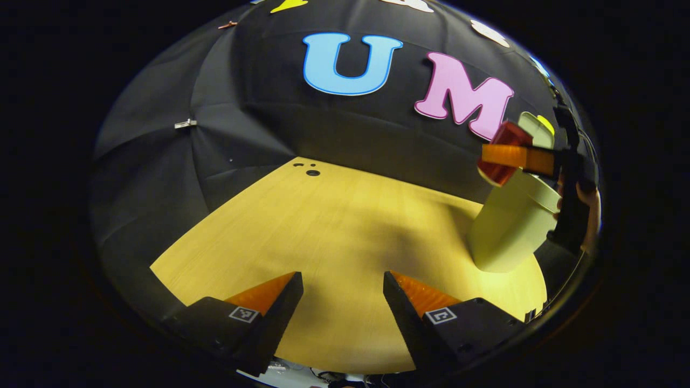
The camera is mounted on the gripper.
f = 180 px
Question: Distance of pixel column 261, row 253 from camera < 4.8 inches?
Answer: No.

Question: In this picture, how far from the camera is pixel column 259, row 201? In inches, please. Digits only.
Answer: 17.6

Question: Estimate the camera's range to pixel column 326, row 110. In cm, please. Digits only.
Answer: 53.7

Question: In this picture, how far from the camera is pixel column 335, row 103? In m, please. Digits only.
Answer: 0.511

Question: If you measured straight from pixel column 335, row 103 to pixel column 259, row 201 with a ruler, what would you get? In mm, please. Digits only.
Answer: 445

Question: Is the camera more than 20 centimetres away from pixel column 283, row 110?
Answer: Yes.

